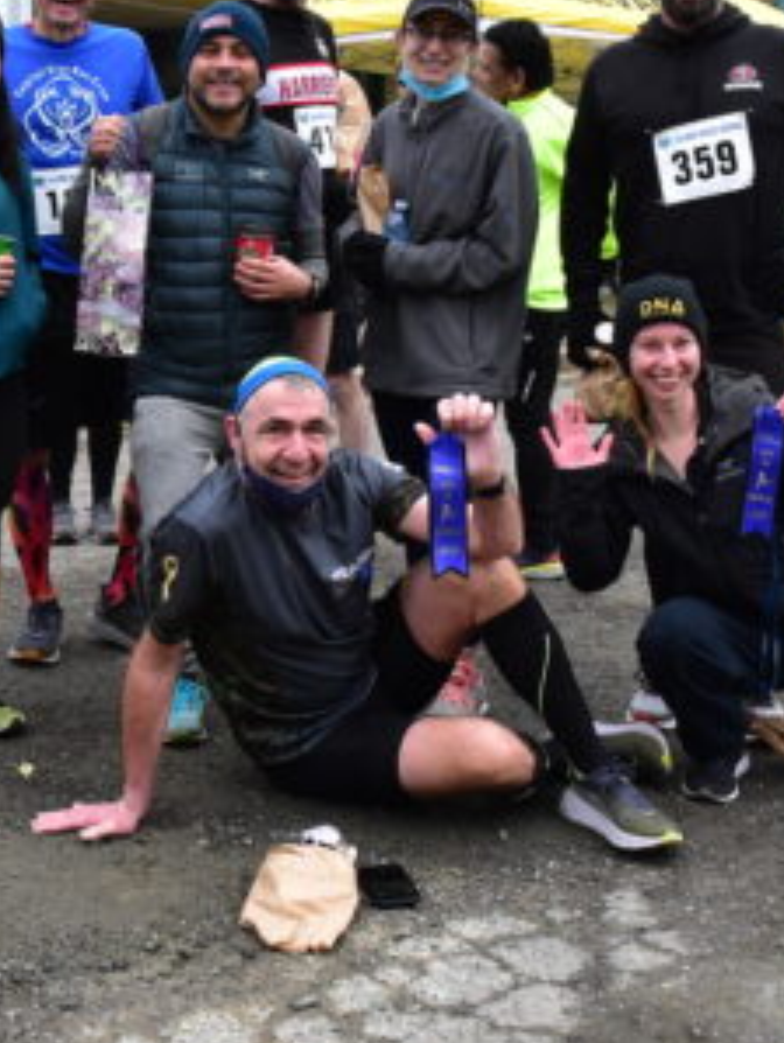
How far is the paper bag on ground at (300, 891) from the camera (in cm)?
327.1
